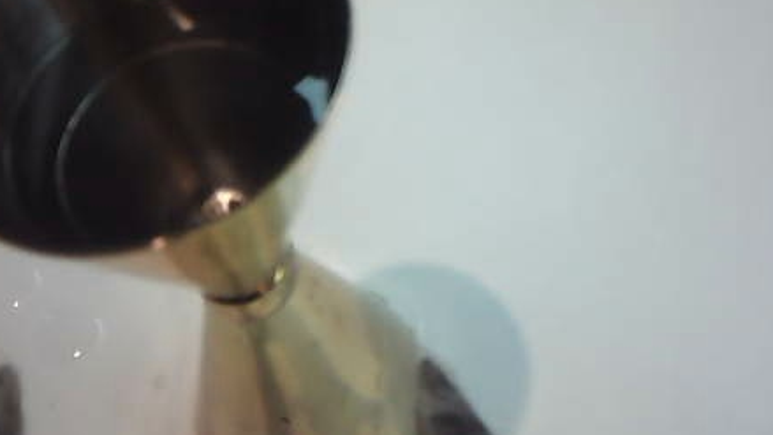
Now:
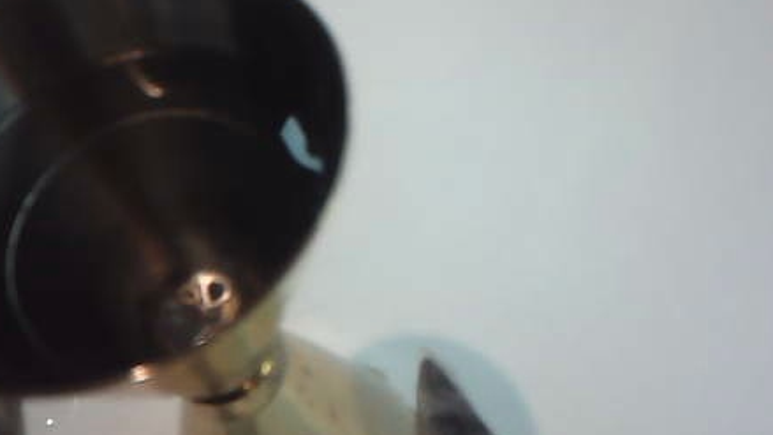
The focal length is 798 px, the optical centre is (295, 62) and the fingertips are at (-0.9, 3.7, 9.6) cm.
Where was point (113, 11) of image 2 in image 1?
out of view
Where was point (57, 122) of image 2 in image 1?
[98, 50]
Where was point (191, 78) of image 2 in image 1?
[215, 12]
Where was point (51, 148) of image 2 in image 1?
[93, 74]
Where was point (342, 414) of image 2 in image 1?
[347, 322]
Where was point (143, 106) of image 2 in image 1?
[173, 37]
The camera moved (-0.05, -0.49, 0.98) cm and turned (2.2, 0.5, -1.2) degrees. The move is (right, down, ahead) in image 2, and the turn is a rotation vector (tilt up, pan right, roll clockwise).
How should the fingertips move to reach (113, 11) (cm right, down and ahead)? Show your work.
Match in image 1: out of view, so can't triangulate
Depth by eye ≈ 8.1 cm
Right of the camera = (x - centre x) · depth / focal length = (113 - 295) · 8.1 / 798 = -1.8 cm
Down from the camera = (y - centre y) · depth / focal length = (11 - 62) · 8.1 / 798 = -0.5 cm
From the fingertips = (right, down, depth) - fingertips = (-1.8, -0.5, 8.1) - (-0.9, 3.7, 9.6) = (-0.9, -4.2, -1.5) cm
Between the fingers? no
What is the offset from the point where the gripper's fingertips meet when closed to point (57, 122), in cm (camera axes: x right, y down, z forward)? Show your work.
Match in image 1: (98, 50)
Lens distortion: small
With the camera's turn undone = (98, 50) rotated by (-2.2, -0.5, 1.2) degrees = (91, 76)
Disparity in y = 76 - 122 = -46 px
Pixels from centre = 76 - 62 = 14 px
Depth = (focal length · move down - pixels from centre · move ahead) / disparity = (798 · (-0.49) - 14 · 0.98) / (-46) = (-391.02 - 13.72) / (-46) = -404.74 / (-46) = 8.8 cm
Right of the camera = (x - centre x) · depth / focal length = (57 - 295) · 8.8 / 798 = -2.6 cm
Down from the camera = (y - centre y) · depth / focal length = (122 - 62) · 8.8 / 798 = 0.7 cm
From the fingertips = (right, down, depth) - fingertips = (-2.6, 0.7, 8.8) - (-0.9, 3.7, 9.6) = (-1.7, -3.0, -0.8) cm
Between the fingers? no
